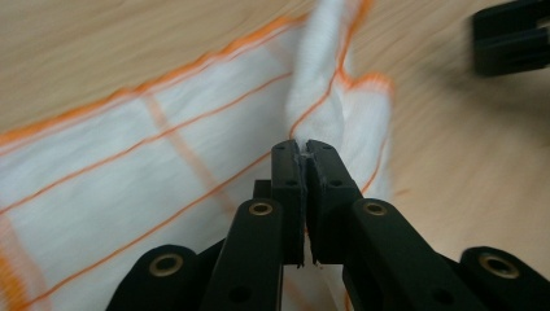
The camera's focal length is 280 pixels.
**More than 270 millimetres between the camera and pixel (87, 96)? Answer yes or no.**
no

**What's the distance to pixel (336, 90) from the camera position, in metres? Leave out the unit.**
0.183

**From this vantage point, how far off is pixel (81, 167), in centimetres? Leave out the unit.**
14.6

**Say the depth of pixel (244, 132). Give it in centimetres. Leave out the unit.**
16.8

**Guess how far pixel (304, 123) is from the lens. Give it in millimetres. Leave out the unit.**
140

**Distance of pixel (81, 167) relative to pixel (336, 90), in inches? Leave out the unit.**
6.1

